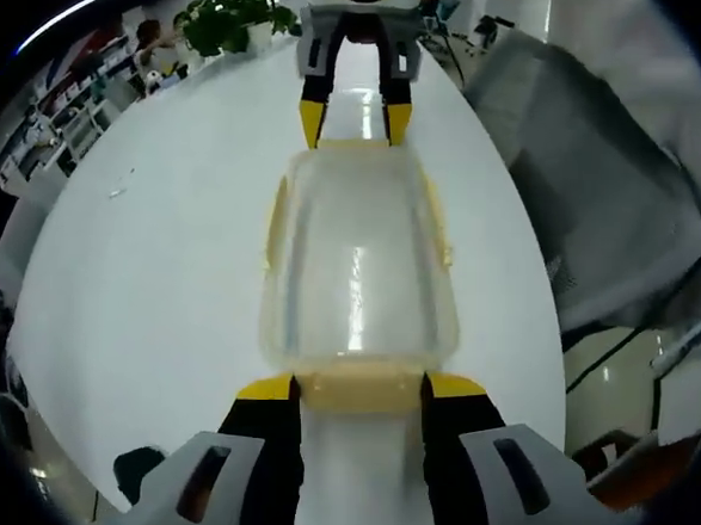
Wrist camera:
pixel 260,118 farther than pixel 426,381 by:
226 millimeters
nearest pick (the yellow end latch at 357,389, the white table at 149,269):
the yellow end latch
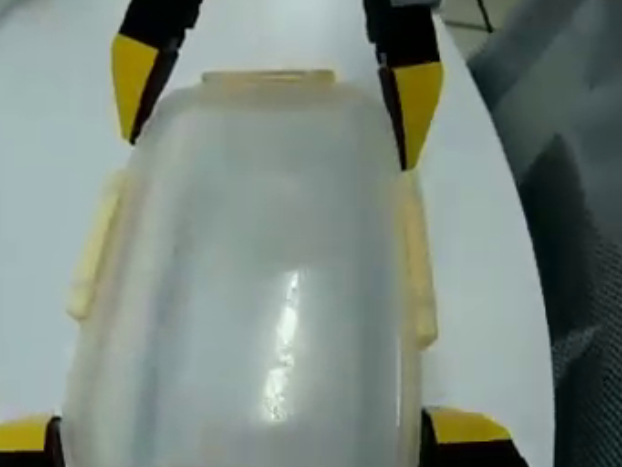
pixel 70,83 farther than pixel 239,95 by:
102 millimeters
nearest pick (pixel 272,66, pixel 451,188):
pixel 451,188
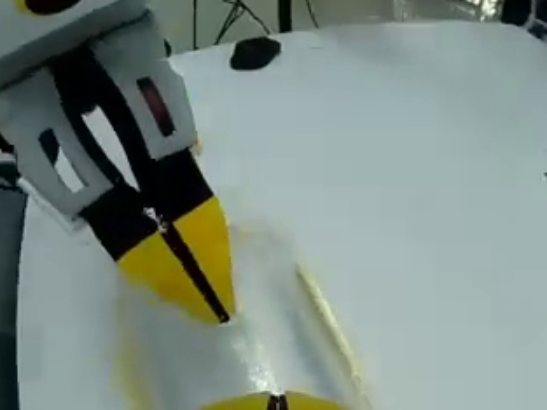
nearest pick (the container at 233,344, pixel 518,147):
the container at 233,344
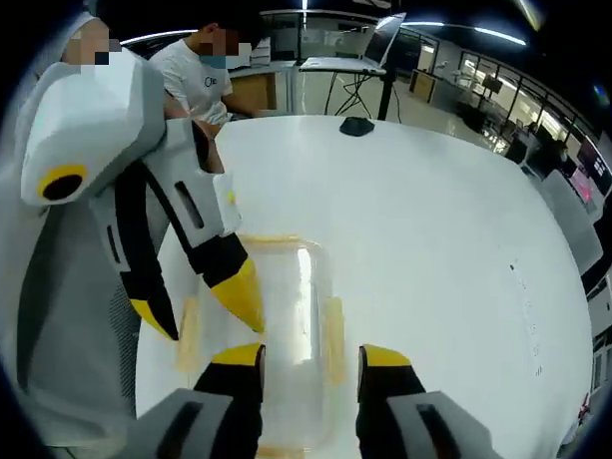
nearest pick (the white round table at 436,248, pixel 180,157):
pixel 180,157
